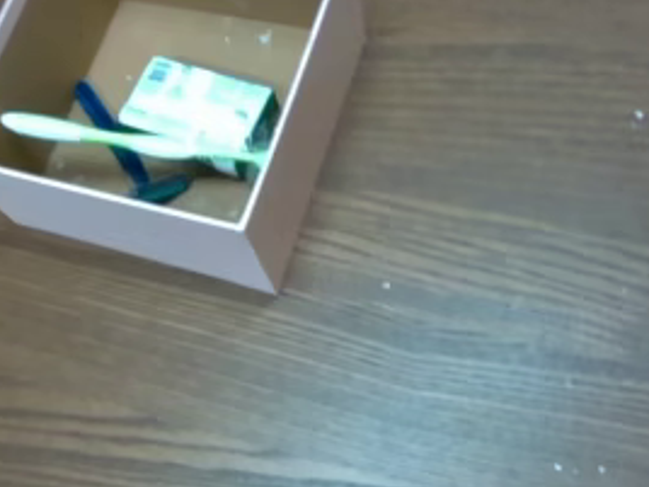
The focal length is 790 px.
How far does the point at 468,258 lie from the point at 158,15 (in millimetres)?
276

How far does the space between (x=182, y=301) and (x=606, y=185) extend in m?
0.256

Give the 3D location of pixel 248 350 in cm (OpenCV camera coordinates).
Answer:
(-4.6, 6.3, 45.7)

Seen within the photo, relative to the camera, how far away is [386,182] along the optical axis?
48.8cm

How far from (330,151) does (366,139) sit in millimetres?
24

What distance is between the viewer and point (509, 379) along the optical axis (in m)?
0.436

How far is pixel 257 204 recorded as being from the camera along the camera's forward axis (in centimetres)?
38.5

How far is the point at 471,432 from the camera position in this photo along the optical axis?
16.83 inches

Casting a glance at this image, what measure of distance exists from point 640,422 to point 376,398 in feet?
0.441

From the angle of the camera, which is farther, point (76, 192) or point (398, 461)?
point (398, 461)

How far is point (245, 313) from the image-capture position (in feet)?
1.529

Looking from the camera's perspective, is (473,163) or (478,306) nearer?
(478,306)

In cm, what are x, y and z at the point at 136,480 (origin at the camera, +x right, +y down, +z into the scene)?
(-10.7, 13.6, 43.4)

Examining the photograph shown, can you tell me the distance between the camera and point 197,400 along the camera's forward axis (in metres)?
0.449

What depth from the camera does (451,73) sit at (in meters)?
0.512

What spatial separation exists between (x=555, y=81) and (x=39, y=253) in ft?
1.118

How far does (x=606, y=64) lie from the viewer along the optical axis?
1.649ft

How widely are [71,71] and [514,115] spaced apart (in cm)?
28.9

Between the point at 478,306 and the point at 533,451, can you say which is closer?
the point at 533,451

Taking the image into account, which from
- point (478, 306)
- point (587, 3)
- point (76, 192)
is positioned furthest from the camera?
point (587, 3)

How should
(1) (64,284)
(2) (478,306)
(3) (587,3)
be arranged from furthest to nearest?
(3) (587,3)
(1) (64,284)
(2) (478,306)

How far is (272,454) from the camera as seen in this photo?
17.06 inches

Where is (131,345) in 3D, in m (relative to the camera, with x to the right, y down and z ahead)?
(-0.117, 0.062, 0.466)
